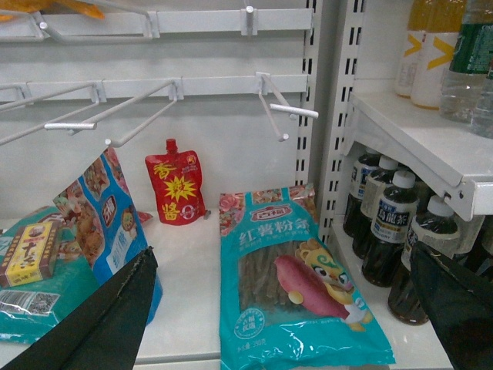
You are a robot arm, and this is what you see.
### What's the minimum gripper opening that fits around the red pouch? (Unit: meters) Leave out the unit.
0.092

